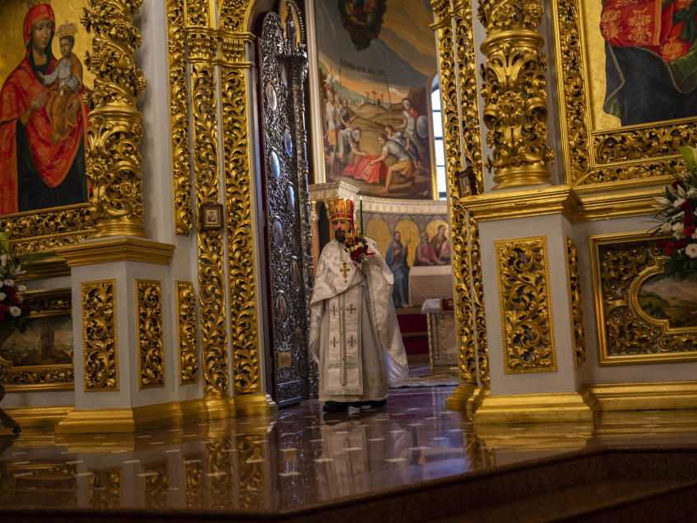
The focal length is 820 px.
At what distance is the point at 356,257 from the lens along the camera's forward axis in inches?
327

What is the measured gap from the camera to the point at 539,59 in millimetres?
5856

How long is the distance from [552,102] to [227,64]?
11.1 ft

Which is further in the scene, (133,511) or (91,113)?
(91,113)

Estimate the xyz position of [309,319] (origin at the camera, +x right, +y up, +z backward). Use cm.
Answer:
(-47, -69, -984)

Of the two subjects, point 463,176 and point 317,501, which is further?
point 463,176

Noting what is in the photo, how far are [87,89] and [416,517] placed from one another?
548 cm

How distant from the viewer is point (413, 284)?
19.8 meters

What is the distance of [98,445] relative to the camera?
5.93 meters

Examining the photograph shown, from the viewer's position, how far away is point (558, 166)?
6.45m

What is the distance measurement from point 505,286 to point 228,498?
285 centimetres

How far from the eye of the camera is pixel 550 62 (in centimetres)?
658

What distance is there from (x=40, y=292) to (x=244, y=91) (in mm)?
2848

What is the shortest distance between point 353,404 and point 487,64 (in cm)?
380

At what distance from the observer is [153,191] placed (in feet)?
25.2

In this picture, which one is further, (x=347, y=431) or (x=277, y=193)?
(x=277, y=193)

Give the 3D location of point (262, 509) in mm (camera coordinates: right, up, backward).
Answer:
(-324, -937, -3091)

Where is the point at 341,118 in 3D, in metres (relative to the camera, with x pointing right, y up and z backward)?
(-0.17, 3.36, -19.28)

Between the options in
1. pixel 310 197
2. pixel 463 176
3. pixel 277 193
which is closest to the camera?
pixel 463 176

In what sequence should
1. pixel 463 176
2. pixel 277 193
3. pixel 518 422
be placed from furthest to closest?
pixel 277 193, pixel 463 176, pixel 518 422

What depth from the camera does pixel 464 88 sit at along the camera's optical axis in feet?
23.1

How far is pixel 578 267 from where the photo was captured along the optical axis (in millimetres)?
6157

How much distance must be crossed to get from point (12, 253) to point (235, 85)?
2.76m
